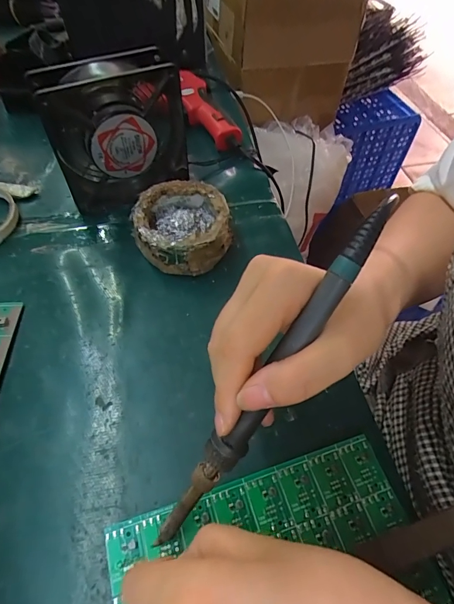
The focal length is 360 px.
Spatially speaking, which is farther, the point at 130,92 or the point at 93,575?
the point at 130,92

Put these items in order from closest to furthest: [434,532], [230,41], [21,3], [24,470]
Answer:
[434,532]
[24,470]
[21,3]
[230,41]

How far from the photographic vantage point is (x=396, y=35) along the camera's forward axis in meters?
1.020

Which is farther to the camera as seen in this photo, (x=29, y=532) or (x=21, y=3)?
(x=21, y=3)

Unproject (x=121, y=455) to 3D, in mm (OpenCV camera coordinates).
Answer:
(-70, 102, 241)

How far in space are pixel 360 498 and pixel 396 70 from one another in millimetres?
1257

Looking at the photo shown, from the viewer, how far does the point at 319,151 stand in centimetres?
73.0

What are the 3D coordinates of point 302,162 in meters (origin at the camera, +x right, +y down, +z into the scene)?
(0.150, -0.278, 0.723)

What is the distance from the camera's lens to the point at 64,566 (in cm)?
20.6

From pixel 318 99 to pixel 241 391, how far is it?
0.915 meters

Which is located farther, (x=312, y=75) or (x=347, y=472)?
(x=312, y=75)

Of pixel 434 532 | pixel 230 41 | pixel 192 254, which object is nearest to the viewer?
pixel 434 532

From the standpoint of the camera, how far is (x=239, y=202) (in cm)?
38.2

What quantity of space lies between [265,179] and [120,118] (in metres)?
0.166

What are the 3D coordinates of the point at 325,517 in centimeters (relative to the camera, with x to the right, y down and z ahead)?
(5.8, 12.7, 21.4)

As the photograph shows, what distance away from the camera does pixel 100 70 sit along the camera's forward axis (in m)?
0.298

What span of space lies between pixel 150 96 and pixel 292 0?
610 millimetres

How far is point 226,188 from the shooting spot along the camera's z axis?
1.307 feet

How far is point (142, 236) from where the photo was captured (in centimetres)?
30.6

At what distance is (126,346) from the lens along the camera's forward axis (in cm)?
28.8

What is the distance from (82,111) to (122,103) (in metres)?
0.036

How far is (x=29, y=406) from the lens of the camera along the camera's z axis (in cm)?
26.0

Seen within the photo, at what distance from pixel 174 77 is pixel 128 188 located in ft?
0.388
